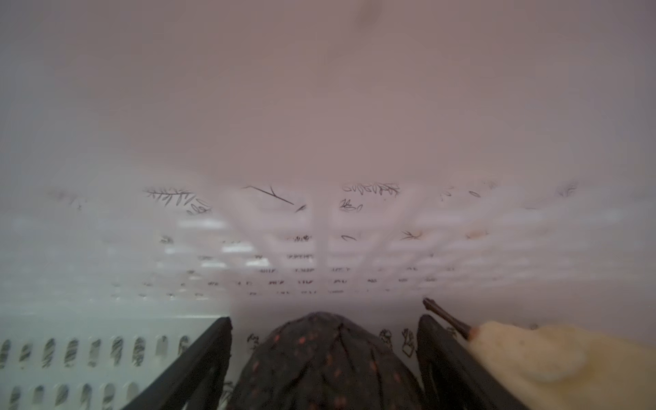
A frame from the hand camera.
Taking depth into account, the spot at (493, 329) and the spot at (171, 378) are 100 millimetres apart.
The estimated depth of the spot at (313, 313) from the camera is 96 millimetres.
The camera is separated from the spot at (142, 386) by 98 millimetres.
The spot at (222, 348) is at a depth of 88 millimetres.
The direct distance between the spot at (329, 328) and the spot at (222, 348) works out to 42 millimetres.
The camera sees the spot at (493, 329) at a depth of 76 millimetres.
From where the picture was taken, the spot at (329, 328) is about 83 millimetres away.
Judging by eye, the spot at (354, 331) is 84 millimetres from the camera.
